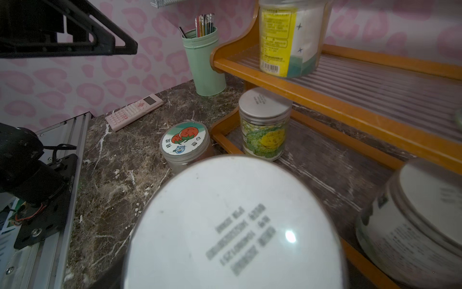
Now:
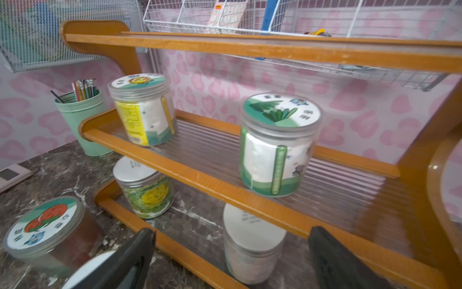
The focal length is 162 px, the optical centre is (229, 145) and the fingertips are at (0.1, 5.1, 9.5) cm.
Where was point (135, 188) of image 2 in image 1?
[259, 125]
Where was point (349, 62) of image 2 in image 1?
out of view
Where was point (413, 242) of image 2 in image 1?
out of view
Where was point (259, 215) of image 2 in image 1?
out of view
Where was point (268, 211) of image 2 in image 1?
out of view
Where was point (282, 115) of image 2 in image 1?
out of view
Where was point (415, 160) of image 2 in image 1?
out of view
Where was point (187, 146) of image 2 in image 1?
[338, 82]
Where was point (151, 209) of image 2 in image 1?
[265, 153]
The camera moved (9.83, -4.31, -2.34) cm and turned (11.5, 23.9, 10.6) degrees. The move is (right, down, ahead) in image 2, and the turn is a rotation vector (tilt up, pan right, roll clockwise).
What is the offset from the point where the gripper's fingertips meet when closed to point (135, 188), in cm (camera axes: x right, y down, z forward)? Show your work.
Match in image 1: (259, 125)
Lens distortion: small
Without the rotation = (259, 125) rotated by (-11.5, -23.9, -10.6) degrees = (189, 159)
Shift in x = 189 − 135 = 54 px
Pixels from centre = 189 − 229 = -40 px
Depth = (focal length × move right − pixels from centre × move ahead) ÷ shift = (162 × 9.83 − (-40) × (-2.34)) ÷ 54 = (1592.46 − 93.6) ÷ 54 = 1498.86 ÷ 54 = 27.8 cm
Right of the camera ≈ -16.1 cm
Down from the camera ≈ 6.9 cm
From the fingertips = (right, down, depth) − fingertips = (-16.1, 6.9, 27.8) − (0.1, 5.1, 9.5) = (-16.2, 1.8, 18.3) cm
Between the fingers? no
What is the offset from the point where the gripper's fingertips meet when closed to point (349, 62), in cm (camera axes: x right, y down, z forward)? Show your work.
Match in image 1: out of view, so can't triangulate
Depth by eye ≈ 10.7 cm
Right of the camera ≈ 8.0 cm
Down from the camera ≈ -5.1 cm
From the fingertips = (right, down, depth) − fingertips = (8.0, -5.1, 10.7) − (0.1, 5.1, 9.5) = (7.9, -10.2, 1.2) cm
Between the fingers? no
